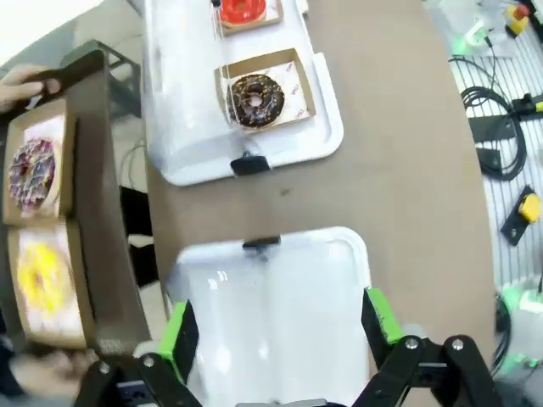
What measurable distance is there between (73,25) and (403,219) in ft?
3.17

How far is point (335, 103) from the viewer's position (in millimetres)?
464

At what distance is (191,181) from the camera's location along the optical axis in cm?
48.4

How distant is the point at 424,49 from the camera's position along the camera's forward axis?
0.48 m

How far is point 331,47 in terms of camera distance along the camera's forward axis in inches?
19.50

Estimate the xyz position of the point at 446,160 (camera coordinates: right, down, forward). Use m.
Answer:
(0.303, -0.080, 0.466)

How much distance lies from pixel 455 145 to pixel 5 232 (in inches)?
27.84

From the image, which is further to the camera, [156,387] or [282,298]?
[282,298]

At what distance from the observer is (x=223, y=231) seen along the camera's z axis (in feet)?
1.62

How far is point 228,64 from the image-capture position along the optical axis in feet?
1.67

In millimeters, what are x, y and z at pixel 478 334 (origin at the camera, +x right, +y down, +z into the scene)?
(381, 234, 437)

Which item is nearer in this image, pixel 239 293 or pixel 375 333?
pixel 375 333

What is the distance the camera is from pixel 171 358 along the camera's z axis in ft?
0.32

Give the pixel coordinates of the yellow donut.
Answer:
[41, 284]

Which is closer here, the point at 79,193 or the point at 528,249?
the point at 79,193

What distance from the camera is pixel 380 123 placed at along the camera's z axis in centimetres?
48.0

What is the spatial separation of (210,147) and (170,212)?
0.424 ft

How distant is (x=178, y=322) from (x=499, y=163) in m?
0.74
